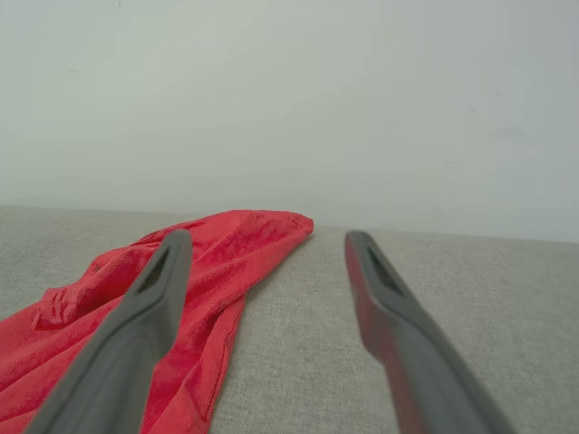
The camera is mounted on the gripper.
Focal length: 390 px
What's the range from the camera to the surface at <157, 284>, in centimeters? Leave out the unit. 8.5
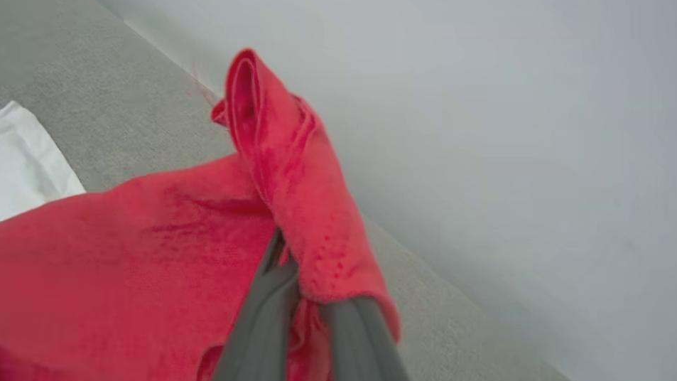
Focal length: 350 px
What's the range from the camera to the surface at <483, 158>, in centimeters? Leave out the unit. 39.7
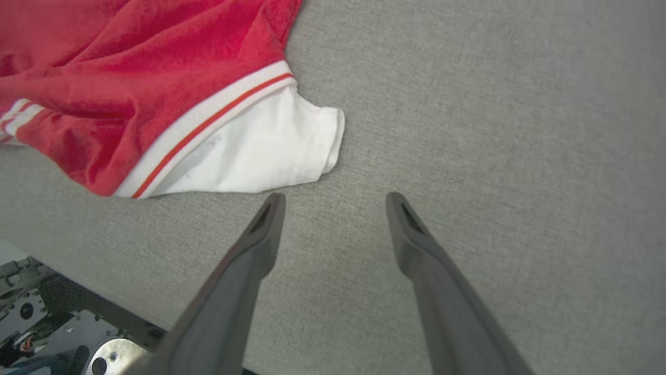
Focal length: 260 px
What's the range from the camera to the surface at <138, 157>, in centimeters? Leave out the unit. 15.5
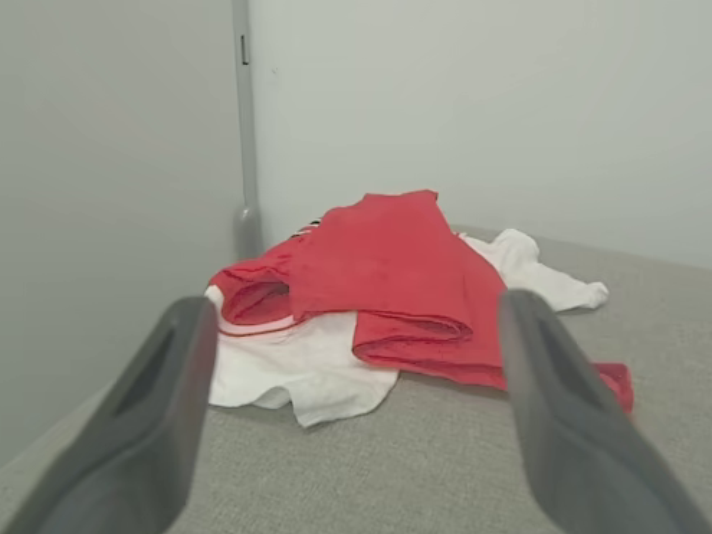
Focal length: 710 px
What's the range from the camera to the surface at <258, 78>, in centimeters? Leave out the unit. 90.7
